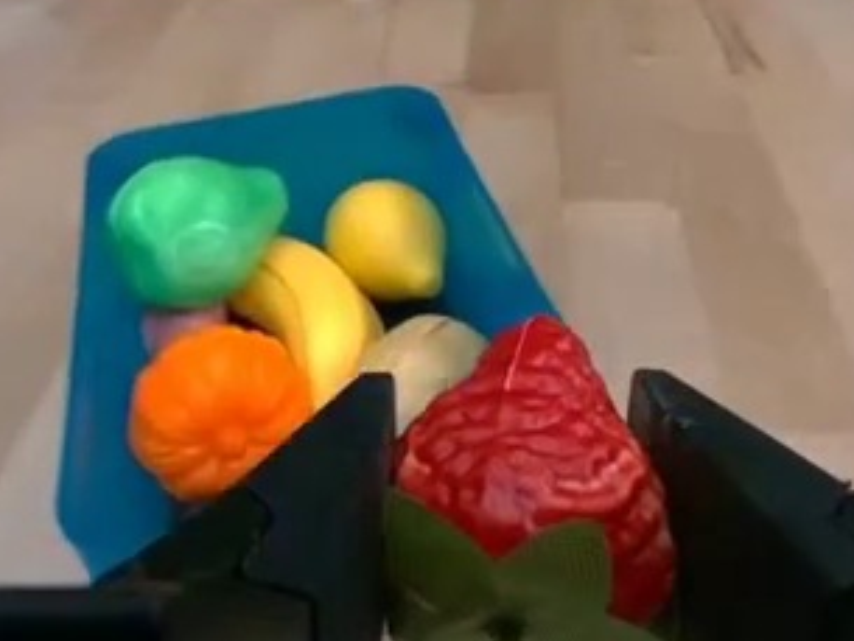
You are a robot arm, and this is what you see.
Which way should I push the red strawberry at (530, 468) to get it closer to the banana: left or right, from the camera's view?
left
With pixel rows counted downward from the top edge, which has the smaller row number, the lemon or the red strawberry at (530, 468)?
the lemon
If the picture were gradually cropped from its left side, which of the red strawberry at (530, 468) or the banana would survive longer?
the red strawberry
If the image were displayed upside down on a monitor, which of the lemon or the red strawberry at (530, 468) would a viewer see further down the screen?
the lemon
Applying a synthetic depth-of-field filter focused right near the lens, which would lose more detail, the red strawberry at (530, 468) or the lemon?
the lemon
